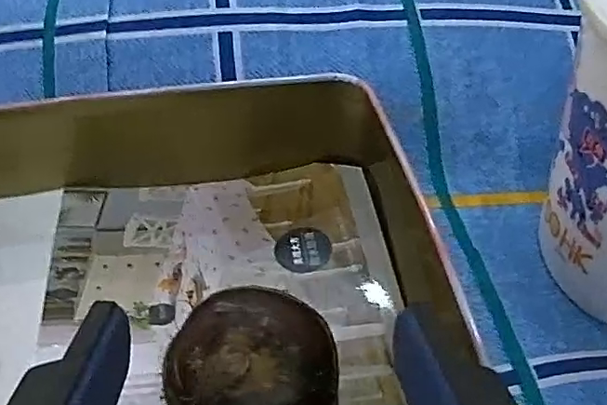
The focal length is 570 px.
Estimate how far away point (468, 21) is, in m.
0.226
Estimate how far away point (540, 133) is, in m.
0.218
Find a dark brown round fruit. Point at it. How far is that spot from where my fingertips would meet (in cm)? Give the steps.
Where the fingertips would meet: pixel (262, 324), depth ≈ 12.9 cm
Dark brown round fruit: pixel (254, 359), depth ≈ 13.0 cm
Forward = object depth - fingertip depth = 13.0 - 12.9 = 0.1 cm
Right of the fingertips ≈ -0.2 cm
Down from the fingertips ≈ 0.9 cm
Straight-line distance = sqrt(forward^2 + right^2 + down^2) = sqrt(0.1^2 + (-0.2)^2 + 0.9^2) = 0.9 cm
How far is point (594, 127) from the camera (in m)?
0.141
